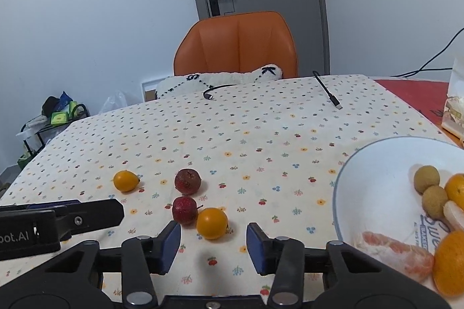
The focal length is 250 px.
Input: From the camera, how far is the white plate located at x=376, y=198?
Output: 17.4 centimeters
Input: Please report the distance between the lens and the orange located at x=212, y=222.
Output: 18.3 centimeters
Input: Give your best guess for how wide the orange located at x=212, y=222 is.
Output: 2.3 centimeters
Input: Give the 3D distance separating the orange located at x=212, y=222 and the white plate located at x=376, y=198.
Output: 13.8 centimeters
